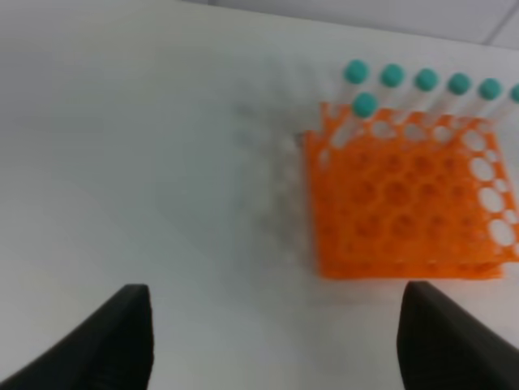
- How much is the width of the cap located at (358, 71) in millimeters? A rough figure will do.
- 21 millimetres
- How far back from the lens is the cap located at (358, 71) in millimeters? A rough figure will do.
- 449 millimetres
